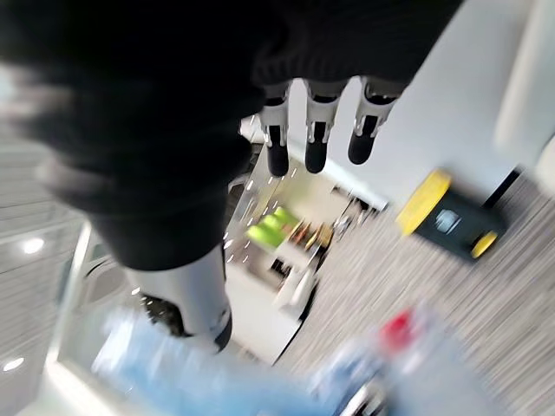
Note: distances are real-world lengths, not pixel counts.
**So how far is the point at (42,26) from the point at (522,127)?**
1.092 metres.

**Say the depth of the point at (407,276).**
1.766 metres.

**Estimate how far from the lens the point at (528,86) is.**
0.756 metres.

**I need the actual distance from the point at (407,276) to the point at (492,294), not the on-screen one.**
0.681 metres.

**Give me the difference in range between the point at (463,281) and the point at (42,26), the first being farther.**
1.156 metres.

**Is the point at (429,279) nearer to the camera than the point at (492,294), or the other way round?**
The point at (492,294).

